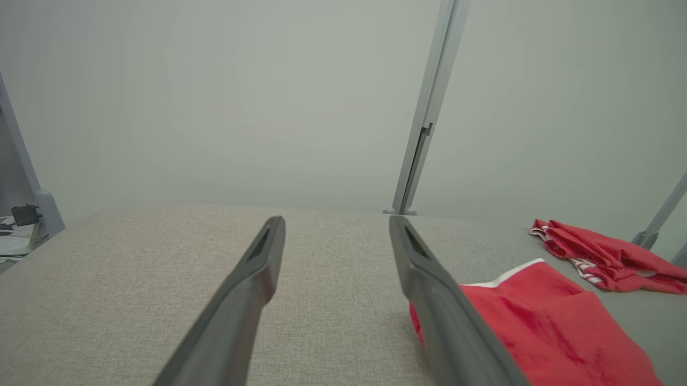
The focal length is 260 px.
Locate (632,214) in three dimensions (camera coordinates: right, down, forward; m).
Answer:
(1.069, 0.028, 0.919)

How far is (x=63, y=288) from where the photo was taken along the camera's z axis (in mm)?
256

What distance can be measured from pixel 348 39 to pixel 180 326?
621mm

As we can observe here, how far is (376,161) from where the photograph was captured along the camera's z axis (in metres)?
0.730

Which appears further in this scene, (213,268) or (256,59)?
(256,59)

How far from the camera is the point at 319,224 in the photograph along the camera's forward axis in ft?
1.392

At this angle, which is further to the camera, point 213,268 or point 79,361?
point 213,268

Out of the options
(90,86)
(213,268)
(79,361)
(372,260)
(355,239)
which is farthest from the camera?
(90,86)

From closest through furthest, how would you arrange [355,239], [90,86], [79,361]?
[79,361] < [355,239] < [90,86]

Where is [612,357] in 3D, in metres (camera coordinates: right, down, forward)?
(0.189, 0.106, 0.173)

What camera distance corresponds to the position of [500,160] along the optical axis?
2.536 ft

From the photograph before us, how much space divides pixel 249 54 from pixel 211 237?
1.446 ft

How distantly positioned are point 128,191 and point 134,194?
0.016m

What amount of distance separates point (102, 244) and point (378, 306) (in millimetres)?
353

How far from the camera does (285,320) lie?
0.250 metres

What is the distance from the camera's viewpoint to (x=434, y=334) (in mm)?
65

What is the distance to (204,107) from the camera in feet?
2.009

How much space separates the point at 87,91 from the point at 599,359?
927 millimetres

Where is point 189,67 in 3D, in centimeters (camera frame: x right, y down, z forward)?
(-34.2, -31.0, 57.1)

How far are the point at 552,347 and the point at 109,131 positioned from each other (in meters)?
0.873

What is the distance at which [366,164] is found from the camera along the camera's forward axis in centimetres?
72.9

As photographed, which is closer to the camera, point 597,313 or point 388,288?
point 597,313

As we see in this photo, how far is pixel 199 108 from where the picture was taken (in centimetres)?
61.2
